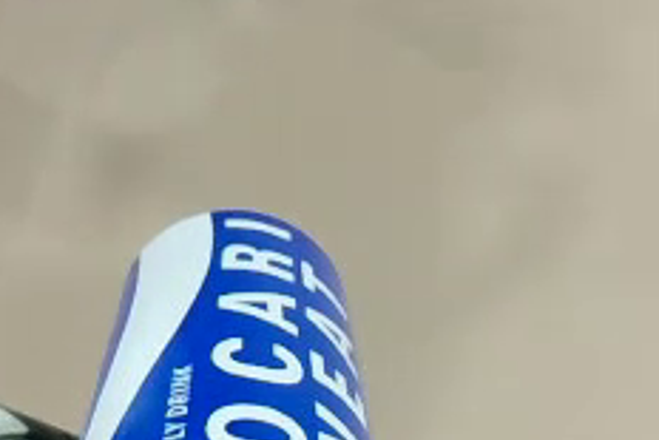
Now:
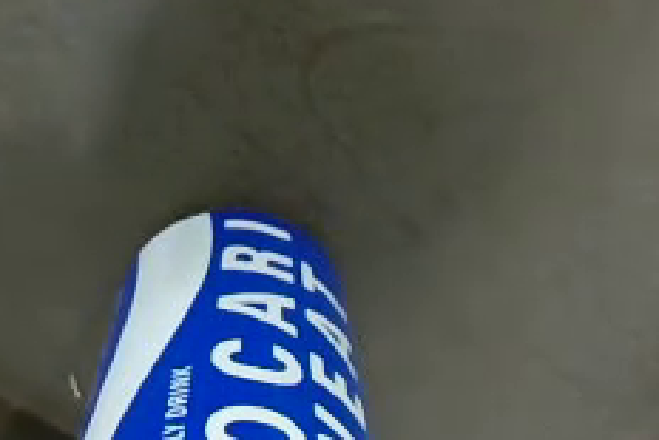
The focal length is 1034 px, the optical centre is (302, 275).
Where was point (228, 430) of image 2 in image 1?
moved
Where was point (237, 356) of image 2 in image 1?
moved
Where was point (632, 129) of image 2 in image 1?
out of view
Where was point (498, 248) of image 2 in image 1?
out of view
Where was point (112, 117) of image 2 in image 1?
out of view
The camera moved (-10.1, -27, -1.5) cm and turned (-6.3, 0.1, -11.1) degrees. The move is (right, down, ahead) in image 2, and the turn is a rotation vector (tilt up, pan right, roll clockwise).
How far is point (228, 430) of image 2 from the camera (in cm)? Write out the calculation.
Match in image 1: it moved, so can't triangulate
Estimated depth ≈ 13.4 cm
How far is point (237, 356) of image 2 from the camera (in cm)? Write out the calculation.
Match in image 1: it moved, so can't triangulate
Estimated depth ≈ 15.3 cm
